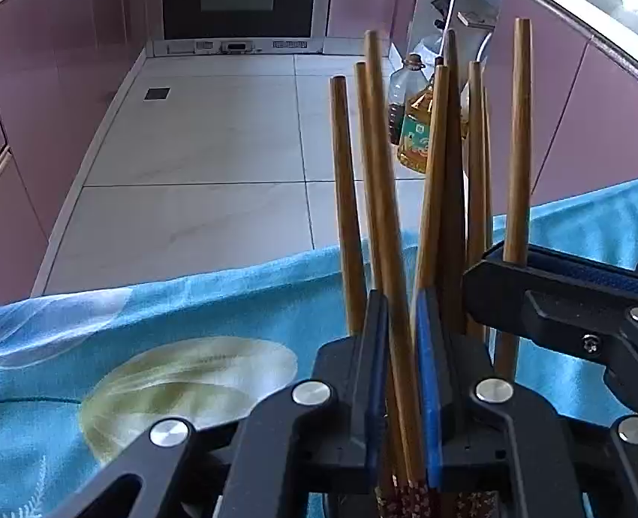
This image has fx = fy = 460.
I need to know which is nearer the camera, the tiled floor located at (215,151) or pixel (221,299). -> Pixel (221,299).
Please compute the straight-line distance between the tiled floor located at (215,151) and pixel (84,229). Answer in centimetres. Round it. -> ~57 centimetres.
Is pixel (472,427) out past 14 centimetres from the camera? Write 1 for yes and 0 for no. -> 0
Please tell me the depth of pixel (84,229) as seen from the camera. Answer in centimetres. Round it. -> ~132 centimetres.
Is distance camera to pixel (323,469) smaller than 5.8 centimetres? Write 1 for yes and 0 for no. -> 0
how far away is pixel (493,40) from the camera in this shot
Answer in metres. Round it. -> ~1.14 metres.
